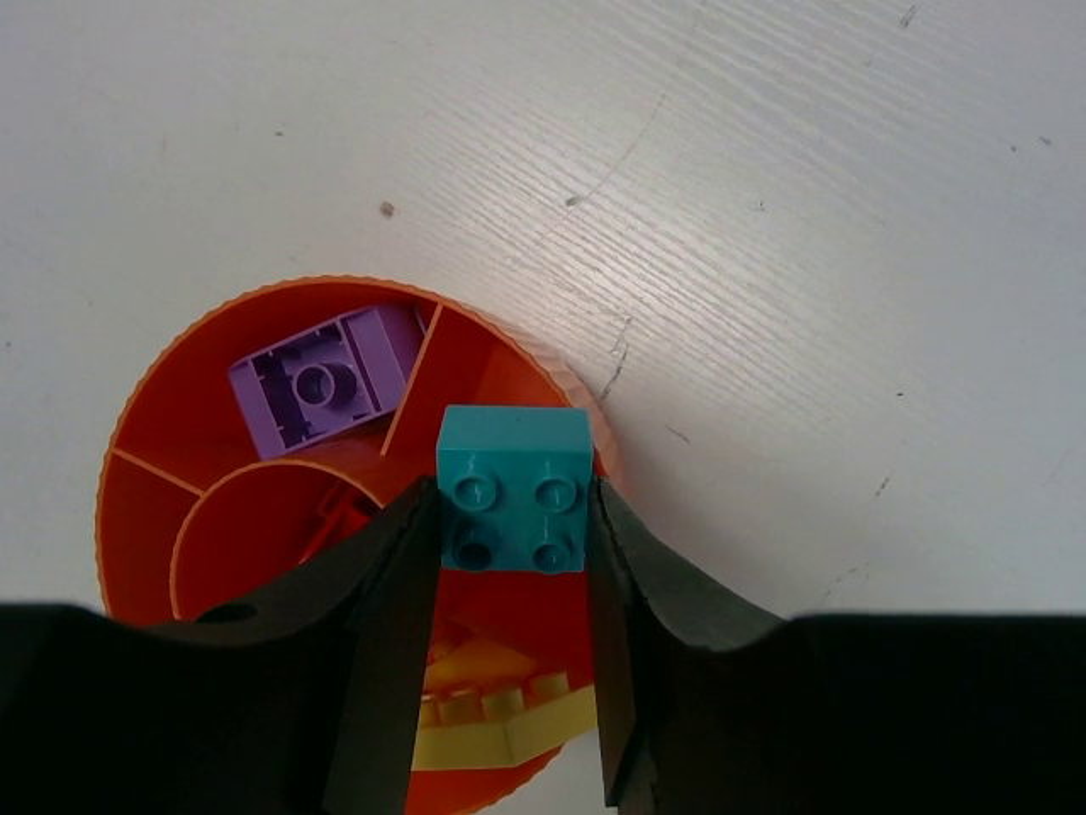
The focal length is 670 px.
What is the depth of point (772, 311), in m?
0.242
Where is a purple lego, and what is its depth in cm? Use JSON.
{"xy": [333, 377], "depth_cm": 19.2}
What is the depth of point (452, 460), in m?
0.135
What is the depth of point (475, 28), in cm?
25.1
